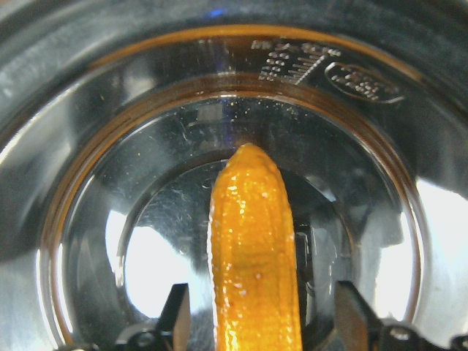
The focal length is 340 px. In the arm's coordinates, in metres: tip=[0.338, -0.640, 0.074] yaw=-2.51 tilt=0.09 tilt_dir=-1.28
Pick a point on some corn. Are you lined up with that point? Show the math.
Corn: pixel (251, 249)
Spot straight below the gripper: (261, 300)
Gap right in the picture ≈ -0.005 m
Gap up in the picture ≈ 0.027 m
Picture right, in the arm's axes = (cos(yaw), sin(yaw)) = (cos(-2.51), sin(-2.51)) = (-0.807, -0.590)
Picture up, in the arm's axes = (-sin(yaw), cos(yaw)) = (0.590, -0.807)
Move = gap right × picture right + gap up × picture up = -0.005 × (-0.807, -0.590) + 0.027 × (0.590, -0.807) = (0.020, -0.019) m
New position = tip + move = (0.338, -0.640) + (0.020, -0.019) = (0.358, -0.659) m
Length of the move = √(0.020² + (-0.019)²) = 0.028 m
Lined up (within 0.02 m)? 0.028 ≥ 0.02, so no
